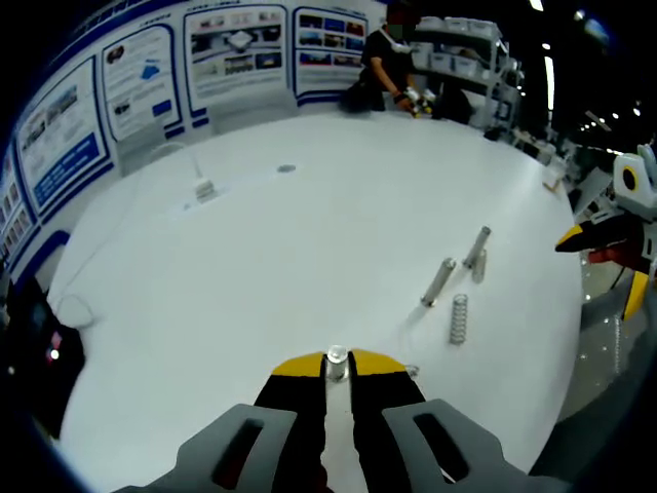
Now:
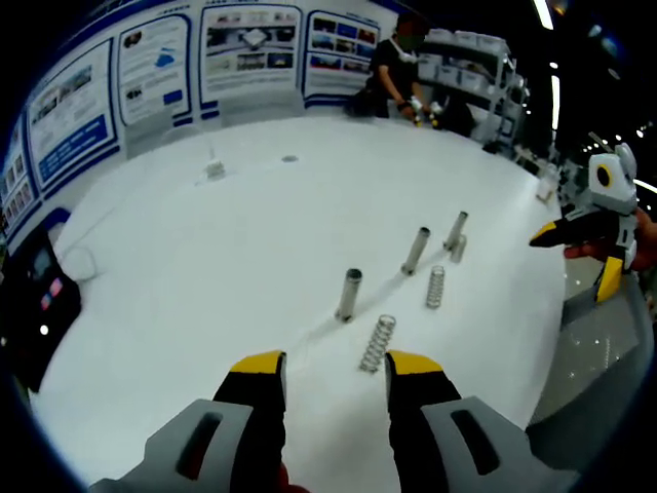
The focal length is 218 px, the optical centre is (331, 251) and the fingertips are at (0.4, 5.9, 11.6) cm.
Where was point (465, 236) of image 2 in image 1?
[486, 250]
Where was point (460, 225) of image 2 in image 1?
[482, 242]
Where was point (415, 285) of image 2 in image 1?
[436, 317]
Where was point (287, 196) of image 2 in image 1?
[285, 216]
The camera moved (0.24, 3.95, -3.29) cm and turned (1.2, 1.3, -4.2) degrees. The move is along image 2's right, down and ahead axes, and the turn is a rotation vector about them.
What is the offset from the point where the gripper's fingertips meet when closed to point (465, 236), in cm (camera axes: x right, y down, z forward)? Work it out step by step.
Match in image 1: (486, 250)
Lens distortion: too large to triangulate
Depth by eye: about 27.8 cm
Right of the camera: about 19.7 cm
Down from the camera: about -2.2 cm
Offset = (right, down, depth) - fingertips = (19.7, -2.2, 27.8) - (0.4, 5.9, 11.6) = (19.3, -8.1, 16.2) cm
Would closing now pinch that exact spot? no
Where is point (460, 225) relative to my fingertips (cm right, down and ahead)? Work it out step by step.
Match in image 1: (482, 242)
Lens distortion: too large to triangulate
Depth by eye: about 24.1 cm
Right of the camera: about 16.3 cm
Down from the camera: about -3.3 cm
Offset = (right, down, depth) - fingertips = (16.3, -3.3, 24.1) - (0.4, 5.9, 11.6) = (15.9, -9.2, 12.5) cm
Would closing now pinch that exact spot? no
